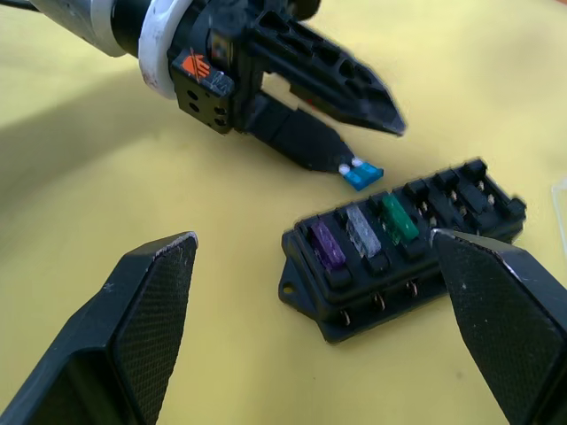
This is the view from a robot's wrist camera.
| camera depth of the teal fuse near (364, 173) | 19.2 cm |
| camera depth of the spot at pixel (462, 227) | 14.6 cm |
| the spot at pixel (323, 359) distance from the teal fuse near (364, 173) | 9.9 cm |
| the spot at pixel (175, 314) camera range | 8.6 cm |
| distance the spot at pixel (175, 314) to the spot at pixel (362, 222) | 8.5 cm |
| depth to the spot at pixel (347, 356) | 14.4 cm |
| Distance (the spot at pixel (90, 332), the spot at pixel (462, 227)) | 14.0 cm |
